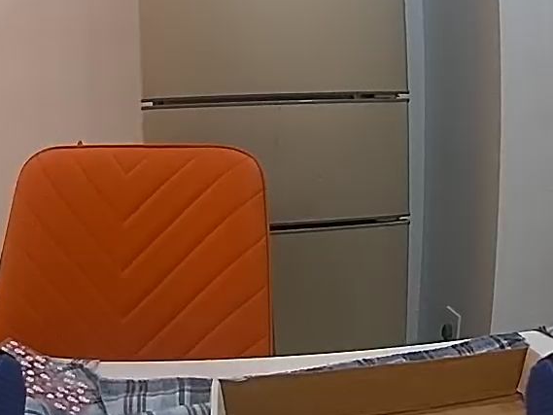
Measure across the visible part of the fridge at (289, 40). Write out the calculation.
True size: about 50.9 cm
Endpoints: (141, 43), (405, 38)
Size in pixels = sqrt((405 - 141)^2 + (43 - 38)^2) = 264 px
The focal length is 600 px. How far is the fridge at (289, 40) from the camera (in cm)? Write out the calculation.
Distance = focal length * true size / size in pixels = 600 * 50.9 / 264 = 115.7 cm
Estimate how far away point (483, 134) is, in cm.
135.4
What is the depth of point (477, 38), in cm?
135.1
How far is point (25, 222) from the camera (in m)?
0.727
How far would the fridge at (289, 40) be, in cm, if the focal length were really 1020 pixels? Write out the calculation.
Distance = focal length * true size / size in pixels = 1020 * 50.9 / 264 = 196.7 cm
